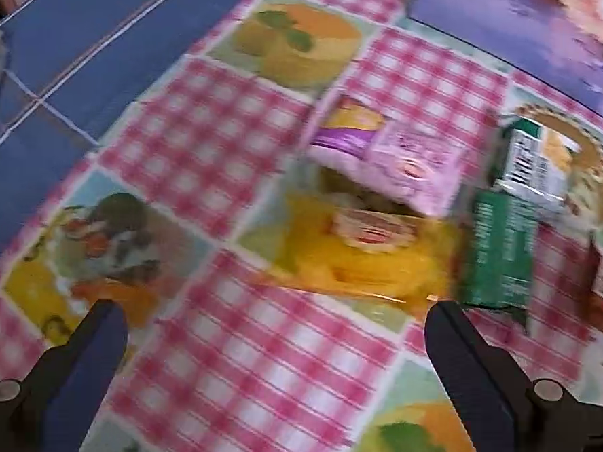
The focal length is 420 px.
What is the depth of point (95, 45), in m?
0.376
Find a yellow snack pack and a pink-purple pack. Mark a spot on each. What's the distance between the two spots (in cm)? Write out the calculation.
Yellow snack pack: pixel (337, 251), depth ≈ 20.7 cm
Pink-purple pack: pixel (416, 168), depth ≈ 24.1 cm
Difference across the image ≈ 7.0 cm
Depth difference = 24.1 − 20.7 = 3.4 cm
Distance = √(difference across the image² + depth difference²) = √(7.0² + 3.4²) = 7.8 cm
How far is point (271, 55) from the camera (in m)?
0.346
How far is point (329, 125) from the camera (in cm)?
26.2
